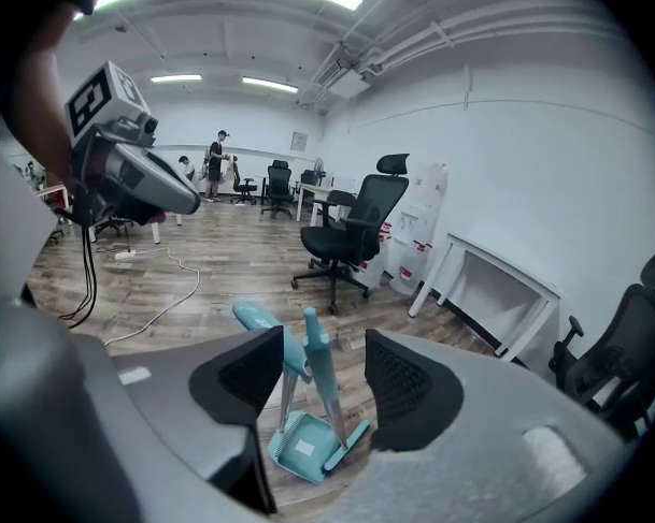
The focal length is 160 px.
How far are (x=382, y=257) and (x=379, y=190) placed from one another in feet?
1.83

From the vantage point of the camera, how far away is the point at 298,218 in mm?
2931

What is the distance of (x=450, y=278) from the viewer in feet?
4.44

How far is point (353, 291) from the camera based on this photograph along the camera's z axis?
1405 mm

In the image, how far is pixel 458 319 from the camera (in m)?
1.23

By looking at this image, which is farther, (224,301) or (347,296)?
(347,296)

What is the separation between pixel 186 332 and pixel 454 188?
236.0 cm

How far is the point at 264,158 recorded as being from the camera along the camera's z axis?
3859 mm

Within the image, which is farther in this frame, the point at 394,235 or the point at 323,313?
the point at 394,235

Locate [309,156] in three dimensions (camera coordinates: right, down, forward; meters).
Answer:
(-0.530, -3.112, 4.243)

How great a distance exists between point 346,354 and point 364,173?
104.16 inches

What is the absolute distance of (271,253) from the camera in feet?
5.56

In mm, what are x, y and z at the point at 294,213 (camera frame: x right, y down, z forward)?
(-733, -1065, 3432)

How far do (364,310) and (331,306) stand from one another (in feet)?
0.88

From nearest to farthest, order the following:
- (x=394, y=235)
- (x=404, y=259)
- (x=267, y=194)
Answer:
(x=404, y=259)
(x=394, y=235)
(x=267, y=194)

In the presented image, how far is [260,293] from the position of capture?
3.759 feet

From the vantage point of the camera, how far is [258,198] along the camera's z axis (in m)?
4.32
